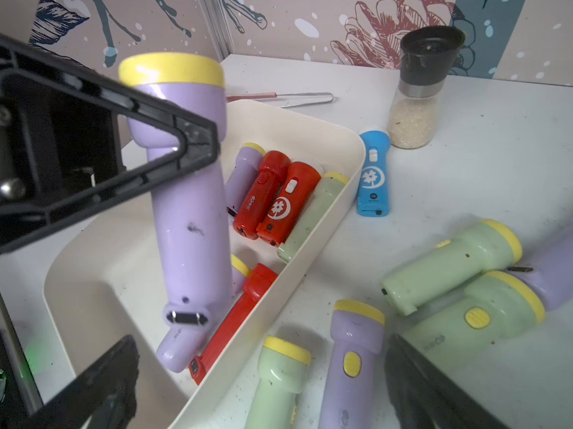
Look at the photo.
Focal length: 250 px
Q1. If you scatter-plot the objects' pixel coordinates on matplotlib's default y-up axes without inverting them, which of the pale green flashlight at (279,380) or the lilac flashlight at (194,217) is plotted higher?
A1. the pale green flashlight

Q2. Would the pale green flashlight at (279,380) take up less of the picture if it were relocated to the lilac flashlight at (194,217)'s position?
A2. no

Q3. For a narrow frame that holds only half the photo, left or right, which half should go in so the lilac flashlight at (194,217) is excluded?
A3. right

